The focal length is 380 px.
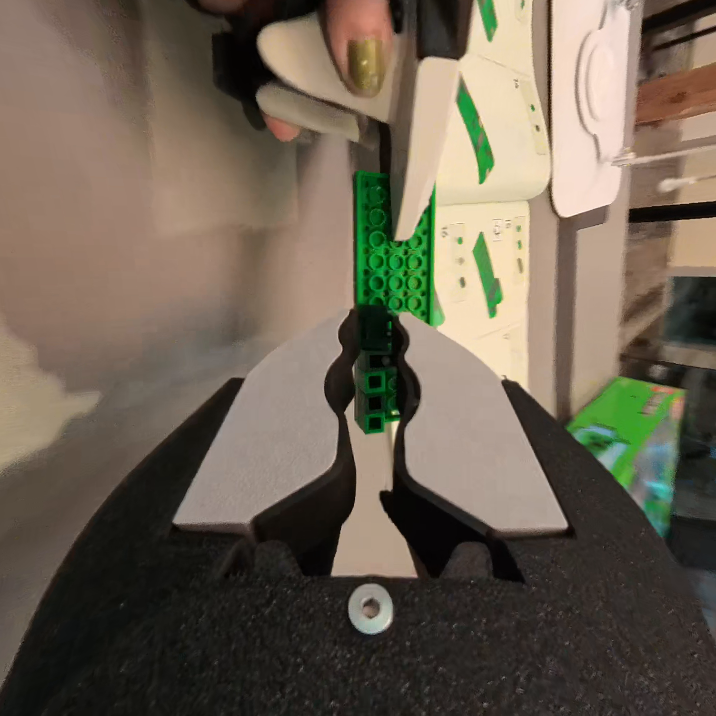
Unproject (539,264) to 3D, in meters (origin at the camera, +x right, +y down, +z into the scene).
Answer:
(0.172, -0.088, 0.348)

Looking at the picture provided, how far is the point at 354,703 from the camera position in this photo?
4.3 cm

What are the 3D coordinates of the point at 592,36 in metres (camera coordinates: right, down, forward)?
(0.210, -0.285, 0.319)

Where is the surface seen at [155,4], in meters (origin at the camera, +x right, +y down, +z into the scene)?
(-0.073, -0.129, 0.138)

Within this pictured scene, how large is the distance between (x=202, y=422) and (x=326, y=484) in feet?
0.104

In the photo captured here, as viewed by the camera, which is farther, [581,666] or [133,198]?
[133,198]

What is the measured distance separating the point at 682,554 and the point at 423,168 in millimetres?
1296

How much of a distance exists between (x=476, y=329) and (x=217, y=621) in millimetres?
277

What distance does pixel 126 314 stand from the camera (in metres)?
0.153

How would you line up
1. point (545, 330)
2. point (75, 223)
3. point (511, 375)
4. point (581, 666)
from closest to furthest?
point (581, 666), point (75, 223), point (511, 375), point (545, 330)

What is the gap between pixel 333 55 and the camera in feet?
0.367

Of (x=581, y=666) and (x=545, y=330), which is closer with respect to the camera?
(x=581, y=666)

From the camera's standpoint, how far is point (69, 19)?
0.126m

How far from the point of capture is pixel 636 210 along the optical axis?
1252mm

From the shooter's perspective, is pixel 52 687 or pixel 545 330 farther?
pixel 545 330

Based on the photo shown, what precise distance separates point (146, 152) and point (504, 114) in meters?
0.230

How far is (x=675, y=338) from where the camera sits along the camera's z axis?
3340mm

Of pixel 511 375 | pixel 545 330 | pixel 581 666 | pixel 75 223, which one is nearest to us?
pixel 581 666

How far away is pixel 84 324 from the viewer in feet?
0.478

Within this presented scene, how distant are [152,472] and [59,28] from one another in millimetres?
150

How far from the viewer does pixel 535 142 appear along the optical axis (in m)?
0.276

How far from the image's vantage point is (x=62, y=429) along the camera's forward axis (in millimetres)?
148

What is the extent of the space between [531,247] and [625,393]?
28.5 cm
